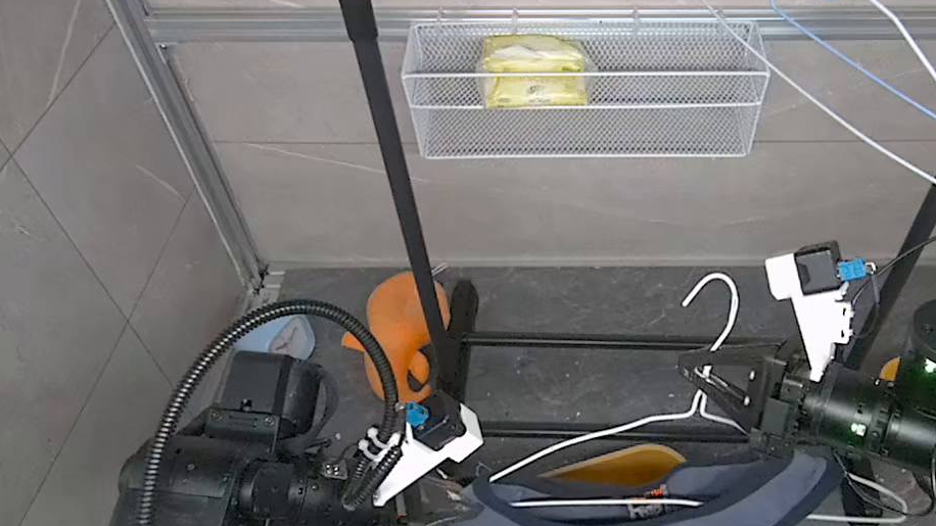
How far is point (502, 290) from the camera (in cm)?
120.9
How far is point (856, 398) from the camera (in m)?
0.510
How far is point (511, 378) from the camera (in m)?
1.099
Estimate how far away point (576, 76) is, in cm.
90.1
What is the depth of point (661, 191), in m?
1.167
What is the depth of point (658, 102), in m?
0.903
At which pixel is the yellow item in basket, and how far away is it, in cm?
(521, 72), 88.7 cm
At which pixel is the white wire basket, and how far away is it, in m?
(514, 88), 0.879 m
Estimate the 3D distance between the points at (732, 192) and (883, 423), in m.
0.709
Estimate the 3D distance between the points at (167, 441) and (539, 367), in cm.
69.9
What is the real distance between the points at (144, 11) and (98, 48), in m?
0.079
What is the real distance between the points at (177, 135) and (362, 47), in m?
0.528
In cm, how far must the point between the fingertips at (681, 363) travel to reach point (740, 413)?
6.1
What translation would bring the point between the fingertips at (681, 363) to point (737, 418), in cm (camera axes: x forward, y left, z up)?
-3.0, -3.8, -4.0
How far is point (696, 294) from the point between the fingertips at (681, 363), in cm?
6.4
